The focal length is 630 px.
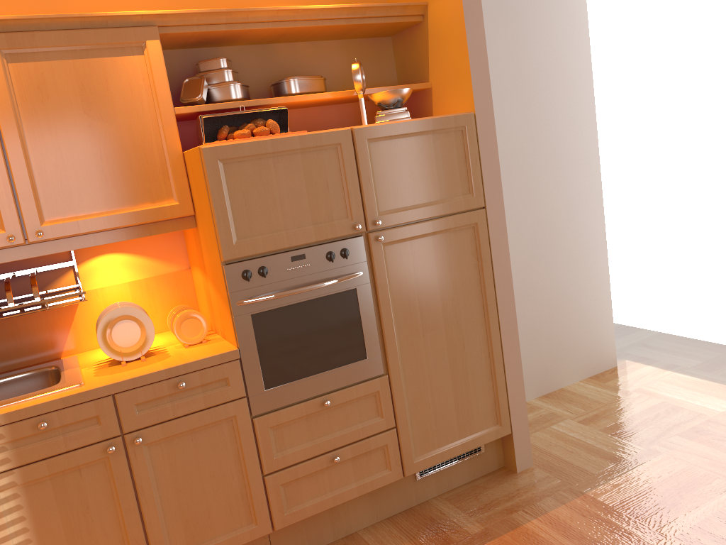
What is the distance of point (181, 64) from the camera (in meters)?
2.71

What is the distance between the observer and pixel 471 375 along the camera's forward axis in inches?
112

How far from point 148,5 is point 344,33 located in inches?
33.7

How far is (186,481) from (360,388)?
0.75 meters

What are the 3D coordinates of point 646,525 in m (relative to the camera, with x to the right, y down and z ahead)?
(1.11, 0.99, 2.47)

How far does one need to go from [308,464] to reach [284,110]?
142 cm

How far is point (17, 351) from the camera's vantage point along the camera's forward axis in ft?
8.27

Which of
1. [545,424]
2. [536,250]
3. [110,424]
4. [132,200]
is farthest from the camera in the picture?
[536,250]

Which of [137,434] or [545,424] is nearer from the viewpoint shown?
[137,434]

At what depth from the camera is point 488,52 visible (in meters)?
3.44

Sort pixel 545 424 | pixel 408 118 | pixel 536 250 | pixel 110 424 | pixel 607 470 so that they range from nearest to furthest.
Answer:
pixel 110 424 < pixel 408 118 < pixel 607 470 < pixel 545 424 < pixel 536 250

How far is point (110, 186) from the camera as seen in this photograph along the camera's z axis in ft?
7.65

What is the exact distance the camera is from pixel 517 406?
2966 millimetres

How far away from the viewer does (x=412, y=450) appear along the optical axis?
2716 mm

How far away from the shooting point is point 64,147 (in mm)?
2248

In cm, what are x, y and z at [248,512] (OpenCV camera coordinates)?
(-44, 92, 241)

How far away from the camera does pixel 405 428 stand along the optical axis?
2.69 m

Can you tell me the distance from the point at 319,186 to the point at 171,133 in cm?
60

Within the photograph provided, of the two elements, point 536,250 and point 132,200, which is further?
point 536,250

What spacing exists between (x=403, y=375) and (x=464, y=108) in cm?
119

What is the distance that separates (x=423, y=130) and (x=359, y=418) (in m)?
1.21

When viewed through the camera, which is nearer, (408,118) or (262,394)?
(262,394)

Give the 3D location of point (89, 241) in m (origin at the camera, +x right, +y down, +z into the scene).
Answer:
(-1.02, -0.11, 2.34)
